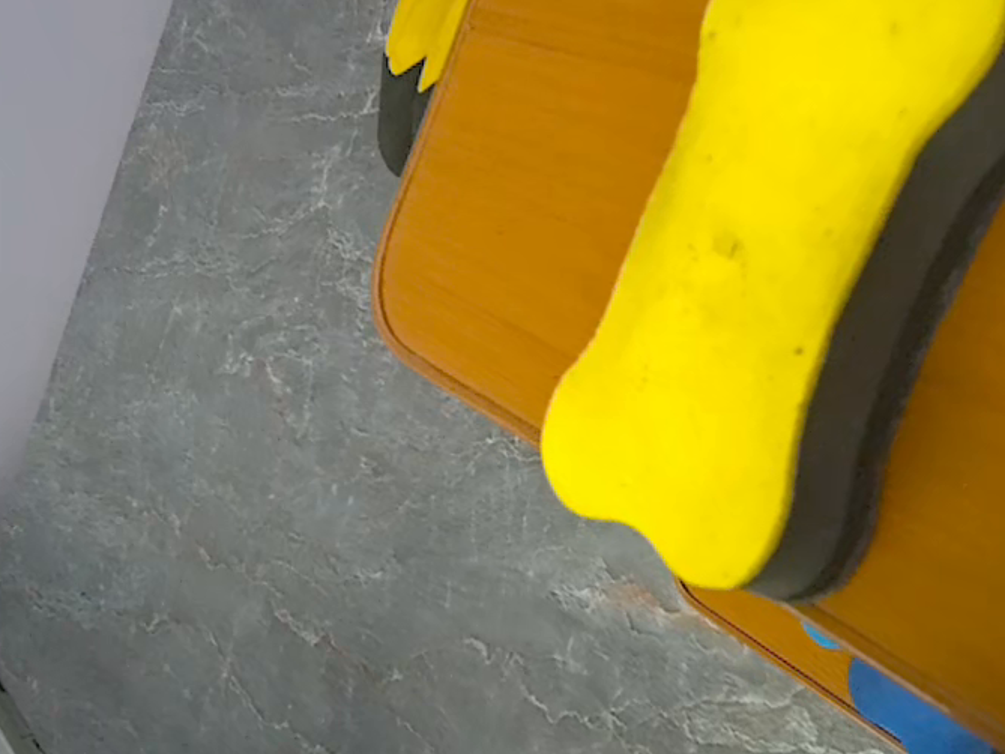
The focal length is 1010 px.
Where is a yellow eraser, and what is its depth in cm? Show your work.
Location: (870, 104)
Opposite edges: (653, 189), (944, 306)
Apparent span = √((944 - 653)² + (306 - 189)²) = 314 px
True span ≈ 3.7 cm
Distance = focal length · true span / apparent span = 1010 · 3.7 / 314 = 11.9 cm
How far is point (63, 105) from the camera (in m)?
0.568
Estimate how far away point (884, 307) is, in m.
0.113
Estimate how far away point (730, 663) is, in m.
0.292
